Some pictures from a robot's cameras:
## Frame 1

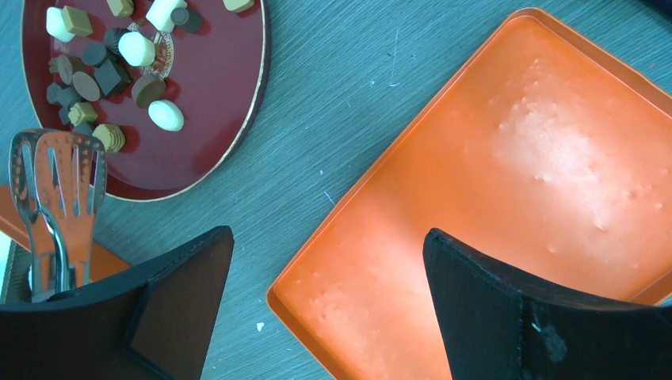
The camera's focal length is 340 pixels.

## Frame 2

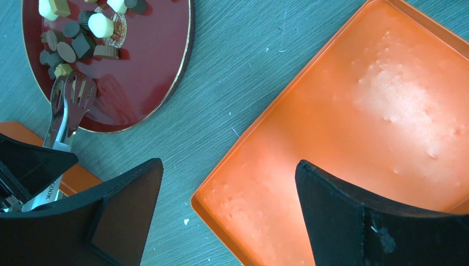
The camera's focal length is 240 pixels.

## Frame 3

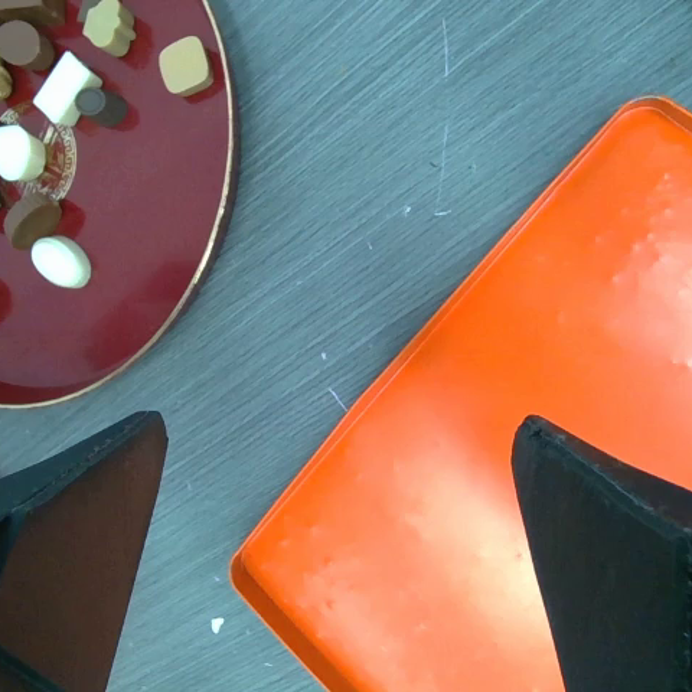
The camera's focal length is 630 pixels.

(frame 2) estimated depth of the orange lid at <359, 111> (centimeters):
25.0
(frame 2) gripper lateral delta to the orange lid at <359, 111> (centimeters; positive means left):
-13.8
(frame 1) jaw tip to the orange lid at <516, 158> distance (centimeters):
18.2
